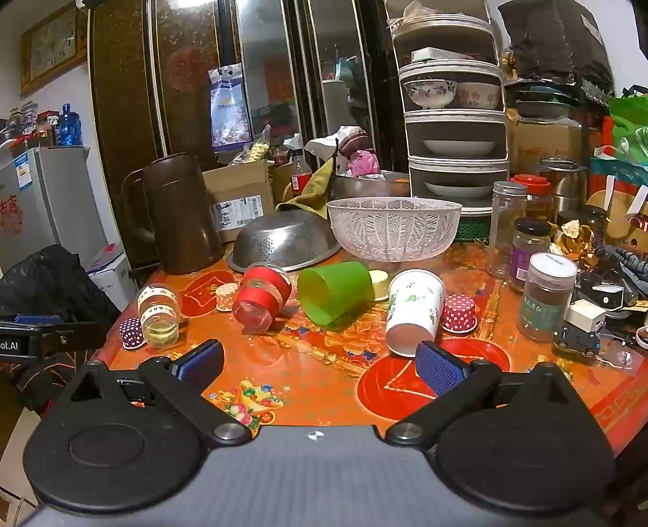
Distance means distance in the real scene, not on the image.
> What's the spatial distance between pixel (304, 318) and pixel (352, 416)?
approximately 0.180 metres
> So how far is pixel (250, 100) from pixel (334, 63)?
approximately 0.389 metres
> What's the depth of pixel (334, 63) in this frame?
approximately 1.055 metres
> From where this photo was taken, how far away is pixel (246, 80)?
approximately 1.004 metres
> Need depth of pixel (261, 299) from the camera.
approximately 0.364 metres
